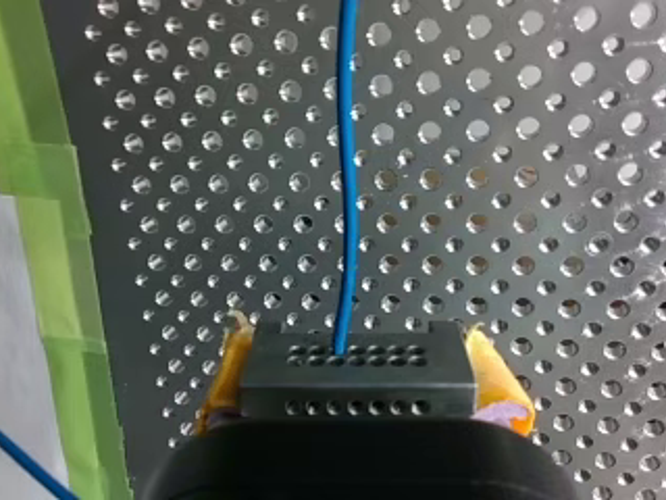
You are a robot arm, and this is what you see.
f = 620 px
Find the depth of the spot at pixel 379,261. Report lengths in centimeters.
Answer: 29.3
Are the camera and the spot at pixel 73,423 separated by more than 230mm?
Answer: Yep.
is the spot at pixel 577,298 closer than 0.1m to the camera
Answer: Nope.
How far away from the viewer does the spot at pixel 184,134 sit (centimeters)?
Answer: 29.4
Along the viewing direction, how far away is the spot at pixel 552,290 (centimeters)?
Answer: 27.9
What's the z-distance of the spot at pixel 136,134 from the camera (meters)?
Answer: 0.300
